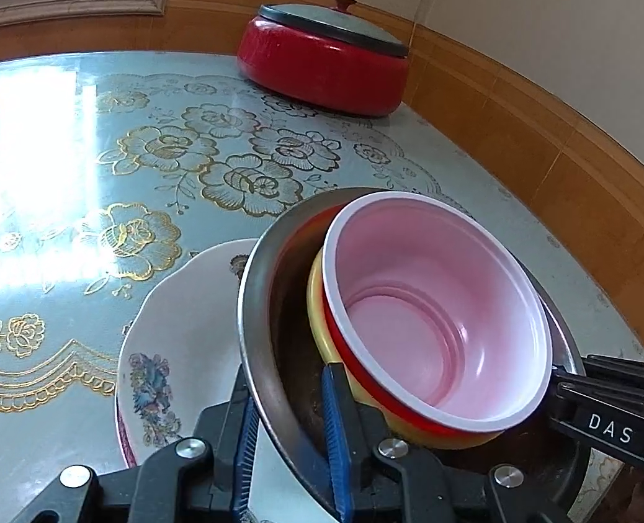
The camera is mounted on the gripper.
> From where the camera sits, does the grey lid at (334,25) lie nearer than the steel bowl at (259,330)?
No.
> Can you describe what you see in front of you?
A shiny tablecloth with gold flower patterns covers a table set against a wall with brown tiles. A pink bowl is nested with other bowls inside a metal bowl, next to a white plate with a floral design, and a red pot with a dark lid sits further back. Black gripper fingers reach in from the bottom and right edges.
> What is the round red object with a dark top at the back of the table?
A lidded pot
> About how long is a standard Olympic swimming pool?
50 metres
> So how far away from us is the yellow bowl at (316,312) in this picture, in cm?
13.4cm.
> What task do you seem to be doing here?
I seem to be stacking or unstacking bowls on a table.
